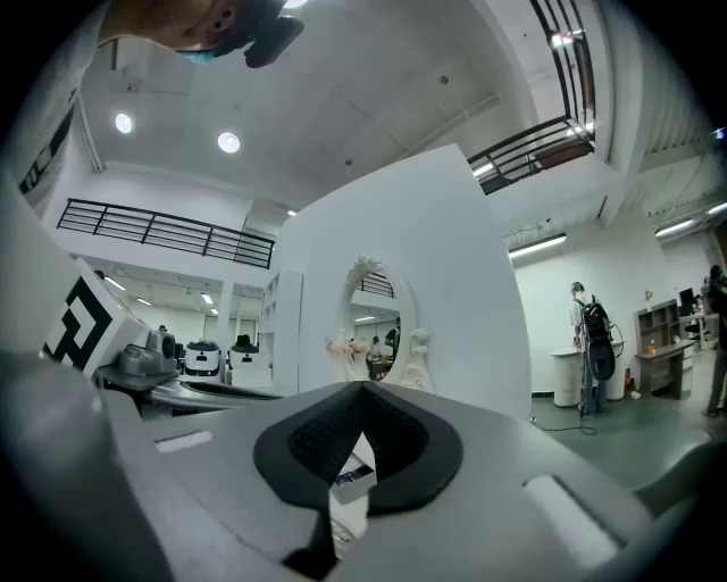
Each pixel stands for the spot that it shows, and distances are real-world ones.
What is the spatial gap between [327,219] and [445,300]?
4.368ft

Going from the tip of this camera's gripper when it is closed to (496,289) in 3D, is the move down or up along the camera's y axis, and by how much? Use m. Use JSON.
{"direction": "up", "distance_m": 0.071}

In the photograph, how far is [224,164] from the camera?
2870 mm

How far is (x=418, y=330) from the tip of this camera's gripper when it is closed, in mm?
563

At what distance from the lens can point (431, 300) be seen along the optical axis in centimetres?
63.1

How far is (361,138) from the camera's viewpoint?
323.8 centimetres

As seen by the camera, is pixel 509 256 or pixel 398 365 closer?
pixel 509 256

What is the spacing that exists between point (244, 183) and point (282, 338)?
4471mm

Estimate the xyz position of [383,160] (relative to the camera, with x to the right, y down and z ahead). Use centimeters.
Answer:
(52.3, -350.7, 378.6)

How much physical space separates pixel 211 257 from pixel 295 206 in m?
2.672

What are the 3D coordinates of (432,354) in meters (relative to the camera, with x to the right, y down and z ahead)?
(0.253, 0.218, 0.586)

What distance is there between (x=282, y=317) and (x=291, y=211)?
416.8 centimetres

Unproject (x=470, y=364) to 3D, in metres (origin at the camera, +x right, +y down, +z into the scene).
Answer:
(0.350, 0.226, 0.481)

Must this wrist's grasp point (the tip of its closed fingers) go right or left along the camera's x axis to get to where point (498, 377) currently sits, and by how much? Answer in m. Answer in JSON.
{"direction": "right", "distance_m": 0.416}

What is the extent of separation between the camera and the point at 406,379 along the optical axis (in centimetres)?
62.2

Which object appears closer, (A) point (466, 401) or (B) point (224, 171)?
(A) point (466, 401)

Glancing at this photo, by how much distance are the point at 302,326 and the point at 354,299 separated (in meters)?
0.793

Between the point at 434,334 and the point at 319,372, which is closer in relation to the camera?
the point at 434,334

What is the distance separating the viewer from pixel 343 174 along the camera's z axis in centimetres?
399.3

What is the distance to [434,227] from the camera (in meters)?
0.661

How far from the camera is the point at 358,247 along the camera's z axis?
3.453 feet

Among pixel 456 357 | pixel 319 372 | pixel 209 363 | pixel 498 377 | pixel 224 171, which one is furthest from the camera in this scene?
pixel 224 171

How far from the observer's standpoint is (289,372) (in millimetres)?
1462

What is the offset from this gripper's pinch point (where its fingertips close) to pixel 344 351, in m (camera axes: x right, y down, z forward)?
(-0.092, 0.251, 0.776)

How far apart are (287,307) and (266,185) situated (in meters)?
4.088

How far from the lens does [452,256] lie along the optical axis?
59.0 centimetres

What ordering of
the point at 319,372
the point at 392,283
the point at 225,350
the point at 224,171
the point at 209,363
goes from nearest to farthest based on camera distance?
the point at 392,283 → the point at 319,372 → the point at 209,363 → the point at 225,350 → the point at 224,171
